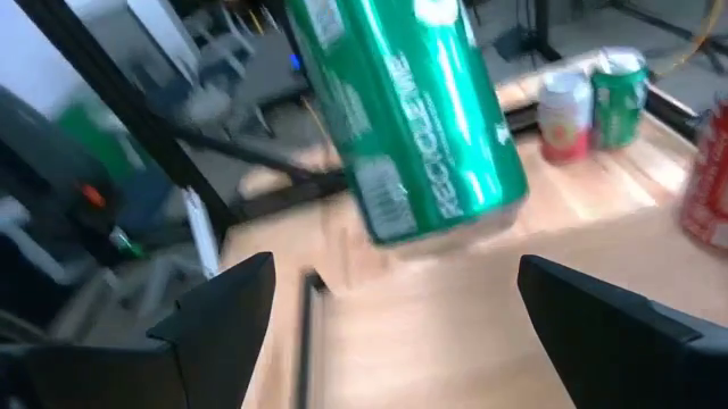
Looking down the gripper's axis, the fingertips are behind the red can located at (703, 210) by 12.0 cm.
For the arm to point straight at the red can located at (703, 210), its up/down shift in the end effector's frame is 3.0 cm down.
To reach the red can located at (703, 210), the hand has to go right.
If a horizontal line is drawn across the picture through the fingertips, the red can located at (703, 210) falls above it.
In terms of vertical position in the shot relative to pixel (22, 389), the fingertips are further up.
